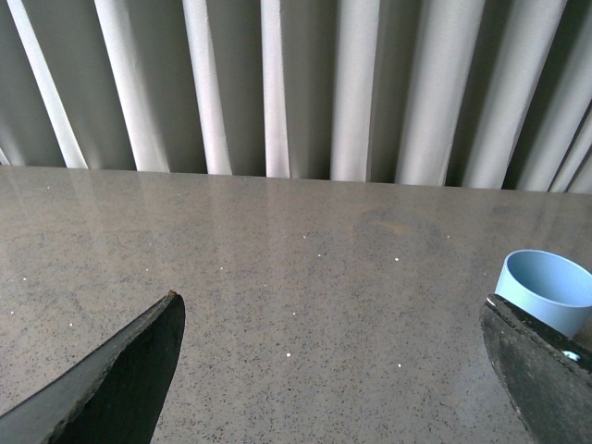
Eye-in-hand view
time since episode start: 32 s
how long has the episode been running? 32 seconds
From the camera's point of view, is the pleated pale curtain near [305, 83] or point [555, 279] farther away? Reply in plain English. Of point [555, 279] and the pleated pale curtain near [305, 83], the one with the larger depth is the pleated pale curtain near [305, 83].
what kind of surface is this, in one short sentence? it's a flat, brownish-grey surface with small light and dark speckles.
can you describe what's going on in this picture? two dark gripper fingers reach in from the lower left and lower right over a brownish-grey speckled surface. a light blue, round, hollow object that looks like a cup or a roll of tape sits at the right, partly hidden by the right finger. behind it all is a backdrop of pale and dark grey vertical folds or stripes.
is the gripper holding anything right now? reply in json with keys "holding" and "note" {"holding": null, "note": "the fingers are wide open with nothing between them"}
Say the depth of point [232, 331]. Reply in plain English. Point [232, 331] appears at a camera distance of 40.2 cm.
